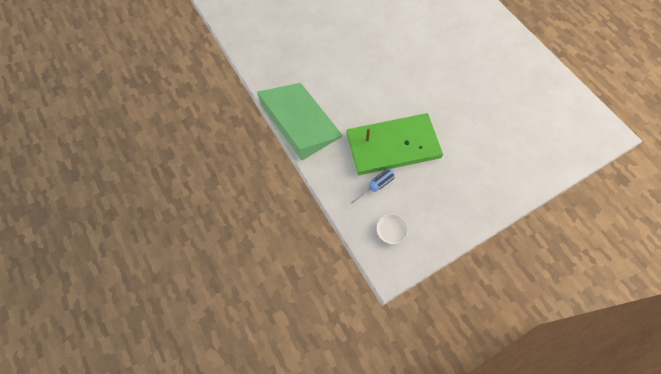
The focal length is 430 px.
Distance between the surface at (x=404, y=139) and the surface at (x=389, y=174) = 0.081 m
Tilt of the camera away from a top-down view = 23 deg
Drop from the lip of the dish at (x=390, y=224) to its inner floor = 0.007 m
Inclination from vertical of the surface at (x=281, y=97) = 65 deg
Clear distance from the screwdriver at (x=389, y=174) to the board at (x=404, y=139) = 0.004 m
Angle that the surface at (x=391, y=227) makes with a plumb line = 90 deg
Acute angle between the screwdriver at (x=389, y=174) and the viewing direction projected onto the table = 54 deg
